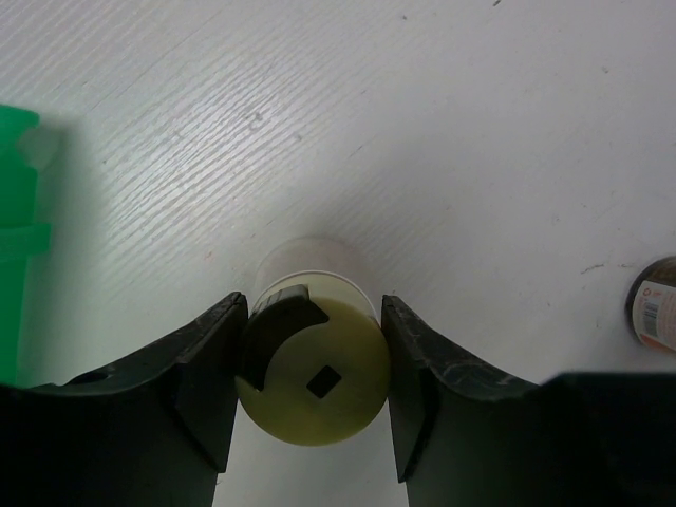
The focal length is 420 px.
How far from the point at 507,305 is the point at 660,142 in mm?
132

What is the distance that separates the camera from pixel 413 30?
213mm

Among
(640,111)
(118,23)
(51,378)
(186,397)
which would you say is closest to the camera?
(186,397)

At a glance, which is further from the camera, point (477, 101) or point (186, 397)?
point (477, 101)

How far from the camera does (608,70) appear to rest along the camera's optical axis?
23.1 cm

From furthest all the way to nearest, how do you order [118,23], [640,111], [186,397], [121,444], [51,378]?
[640,111] → [51,378] → [118,23] → [186,397] → [121,444]

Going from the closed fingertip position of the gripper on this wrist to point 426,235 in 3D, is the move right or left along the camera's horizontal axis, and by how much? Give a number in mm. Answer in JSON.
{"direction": "right", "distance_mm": 59}

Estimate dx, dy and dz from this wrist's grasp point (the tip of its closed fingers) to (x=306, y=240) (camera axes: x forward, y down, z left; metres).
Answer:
(0.071, -0.026, 0.007)

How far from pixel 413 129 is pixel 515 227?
3.25 inches

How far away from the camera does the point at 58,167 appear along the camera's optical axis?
0.661 feet

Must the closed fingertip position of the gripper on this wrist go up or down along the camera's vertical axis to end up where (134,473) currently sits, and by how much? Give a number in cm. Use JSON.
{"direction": "down", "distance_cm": 1.9}

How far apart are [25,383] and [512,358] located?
273mm

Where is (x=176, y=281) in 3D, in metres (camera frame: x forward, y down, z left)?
(0.218, 0.013, 0.081)

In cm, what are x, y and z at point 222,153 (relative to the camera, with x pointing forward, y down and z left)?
(21.1, -5.3, 5.5)

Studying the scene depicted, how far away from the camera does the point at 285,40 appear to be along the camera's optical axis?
0.206 m

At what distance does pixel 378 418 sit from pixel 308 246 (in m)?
0.118

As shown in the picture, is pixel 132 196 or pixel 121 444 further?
pixel 132 196

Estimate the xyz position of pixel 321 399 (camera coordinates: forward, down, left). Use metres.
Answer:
(0.119, 0.041, 0.002)

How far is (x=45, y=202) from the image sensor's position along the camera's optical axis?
203 mm

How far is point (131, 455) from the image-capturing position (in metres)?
0.064

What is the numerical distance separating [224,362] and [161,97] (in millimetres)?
149

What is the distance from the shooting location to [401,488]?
256 millimetres

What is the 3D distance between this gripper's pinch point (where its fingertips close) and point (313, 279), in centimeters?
2.0

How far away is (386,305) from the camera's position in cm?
13.3

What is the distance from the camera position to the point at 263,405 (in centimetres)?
11.9

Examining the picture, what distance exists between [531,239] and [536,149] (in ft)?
0.167

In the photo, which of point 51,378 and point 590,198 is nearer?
point 51,378
